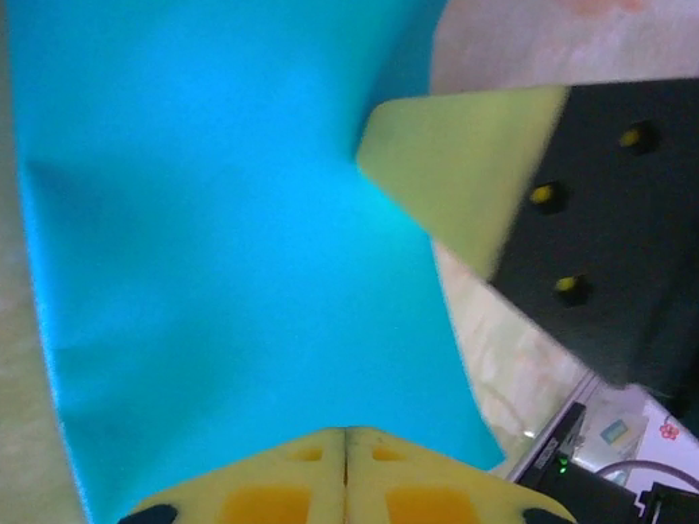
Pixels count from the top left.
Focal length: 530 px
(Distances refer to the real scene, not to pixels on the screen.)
what is distance between point (264,248) and point (299,344)
approx. 2.7 cm
What distance is point (299,344) from the camera at?
approx. 11.8 cm
Depth comparison between point (547,224) and point (535,489): which is farther?
point (535,489)
So how far away from us is point (264,248) in this picture?
approx. 10.1 cm
So how far is point (458,78) from point (535,489)?
approx. 34.1 cm
Please give distance of point (420,12) from point (271,495).
approx. 10.3 cm
How far does point (420,12) lie from the point of view of this shot?
approx. 11.8 cm
Determine whether point (271,495) or point (458,78) is closer to the camera.
point (271,495)
